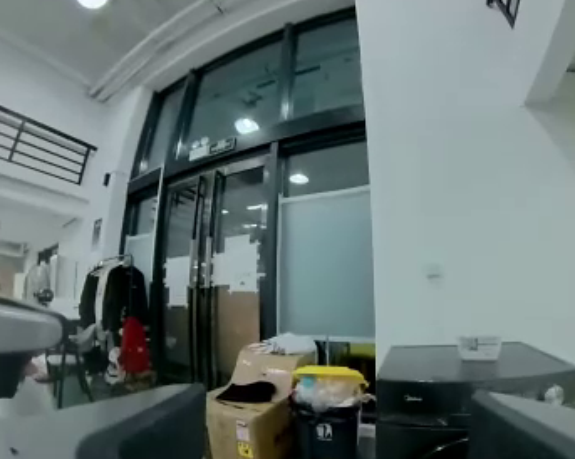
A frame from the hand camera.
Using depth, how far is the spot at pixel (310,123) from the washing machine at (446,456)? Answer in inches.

It comes to 98.1 inches.

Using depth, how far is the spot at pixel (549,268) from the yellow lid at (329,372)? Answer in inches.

It comes to 56.4 inches.

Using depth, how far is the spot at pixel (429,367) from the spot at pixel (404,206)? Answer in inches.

It comes to 43.6 inches.

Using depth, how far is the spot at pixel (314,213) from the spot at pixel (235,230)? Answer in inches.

It comes to 32.7 inches.

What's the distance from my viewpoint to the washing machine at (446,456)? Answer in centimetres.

The camera is 41.3 centimetres from the washing machine at (446,456).

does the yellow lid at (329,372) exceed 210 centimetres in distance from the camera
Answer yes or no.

No.

